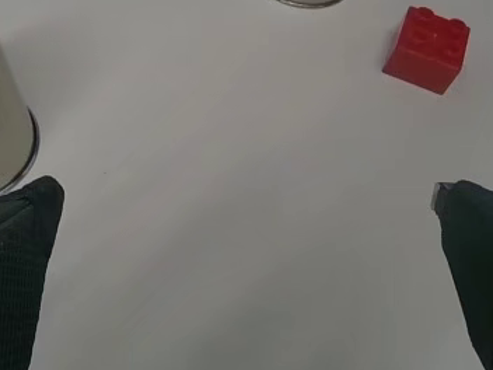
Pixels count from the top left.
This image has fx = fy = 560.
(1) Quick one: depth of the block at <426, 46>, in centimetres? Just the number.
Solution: 26
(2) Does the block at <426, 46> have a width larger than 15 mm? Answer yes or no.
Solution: yes
